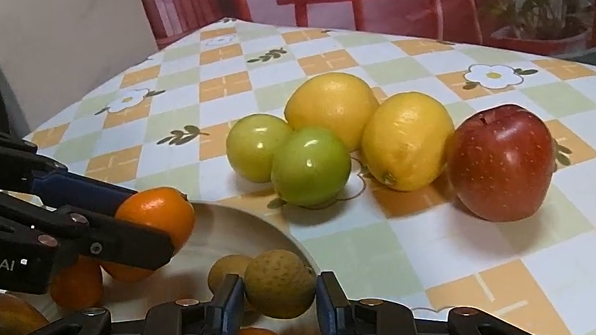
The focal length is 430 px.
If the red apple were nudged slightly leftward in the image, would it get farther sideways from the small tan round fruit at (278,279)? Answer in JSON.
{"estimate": "no"}
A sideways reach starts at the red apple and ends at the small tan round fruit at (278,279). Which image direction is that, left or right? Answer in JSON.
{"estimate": "left"}
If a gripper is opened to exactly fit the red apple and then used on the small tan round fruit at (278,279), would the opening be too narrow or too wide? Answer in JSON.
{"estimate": "too wide"}
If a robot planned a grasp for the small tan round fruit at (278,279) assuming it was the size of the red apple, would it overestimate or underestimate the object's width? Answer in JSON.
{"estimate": "overestimate"}
